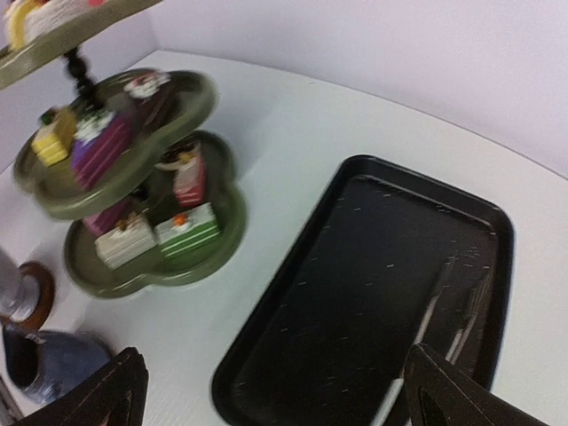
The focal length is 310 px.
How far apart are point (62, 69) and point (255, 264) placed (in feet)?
2.07

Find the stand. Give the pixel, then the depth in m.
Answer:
[134,177], 0.212 m

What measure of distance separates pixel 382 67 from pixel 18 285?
0.64m

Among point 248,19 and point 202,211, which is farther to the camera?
point 248,19

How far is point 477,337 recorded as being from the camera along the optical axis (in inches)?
9.92

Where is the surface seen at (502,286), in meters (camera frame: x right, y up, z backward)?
(0.246, -0.079, -0.265)

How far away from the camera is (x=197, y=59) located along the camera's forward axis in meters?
0.64

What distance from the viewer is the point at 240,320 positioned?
0.29m

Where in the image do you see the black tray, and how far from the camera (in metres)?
[390, 257], 0.318 metres

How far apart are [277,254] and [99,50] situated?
2.181 ft

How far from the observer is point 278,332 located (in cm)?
27.9

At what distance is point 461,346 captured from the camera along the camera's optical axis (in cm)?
24.9

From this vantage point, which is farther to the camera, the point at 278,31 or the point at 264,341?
the point at 278,31

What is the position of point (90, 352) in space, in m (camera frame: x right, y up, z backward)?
(-0.182, -0.135, -0.236)

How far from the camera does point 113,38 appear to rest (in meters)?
0.59

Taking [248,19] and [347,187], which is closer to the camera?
[347,187]

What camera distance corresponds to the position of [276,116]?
479mm

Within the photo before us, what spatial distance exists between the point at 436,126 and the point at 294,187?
27.5cm

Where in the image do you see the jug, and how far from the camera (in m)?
(40, 367), 0.172 m

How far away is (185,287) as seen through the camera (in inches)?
12.32
